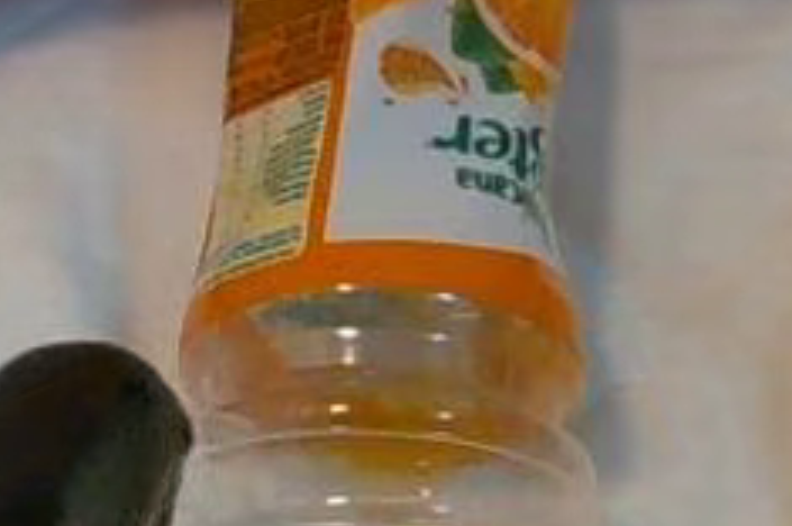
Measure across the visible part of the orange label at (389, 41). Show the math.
True span: about 4.7 cm
Edge pixels: (235, 34), (565, 51)
Span in pixels = sqrt((565 - 235)^2 + (51 - 34)^2) = 330 px
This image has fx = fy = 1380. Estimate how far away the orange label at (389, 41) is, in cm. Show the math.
Distance = focal length * true span / span in pixels = 1380 * 4.7 / 330 = 19.7 cm
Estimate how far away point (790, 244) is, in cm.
21.1
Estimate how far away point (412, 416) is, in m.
0.165
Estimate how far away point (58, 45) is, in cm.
23.7
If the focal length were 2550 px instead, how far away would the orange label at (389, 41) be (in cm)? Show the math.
Distance = focal length * true span / span in pixels = 2550 * 4.7 / 330 = 36.3 cm
